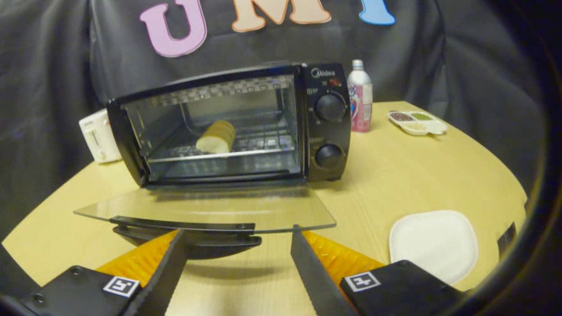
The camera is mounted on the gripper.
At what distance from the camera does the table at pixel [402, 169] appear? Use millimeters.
Depth: 347 millimetres.
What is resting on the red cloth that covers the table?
There is no red cloth on the table; its light wood-coloured surface is bare.
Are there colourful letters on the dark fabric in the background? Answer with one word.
Yes
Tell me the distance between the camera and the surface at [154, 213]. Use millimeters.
Roughly 277 millimetres from the viewpoint.
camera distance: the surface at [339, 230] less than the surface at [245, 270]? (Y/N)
N
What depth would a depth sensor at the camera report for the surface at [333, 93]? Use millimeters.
Looks like 238 millimetres.
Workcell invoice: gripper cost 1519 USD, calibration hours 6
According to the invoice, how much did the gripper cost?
The gripper cost 1519 USD.
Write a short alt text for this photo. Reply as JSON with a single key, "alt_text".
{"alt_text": "A robot gripper in front of a black countertop oven with its door open, on a light wooden table against dark fabric."}
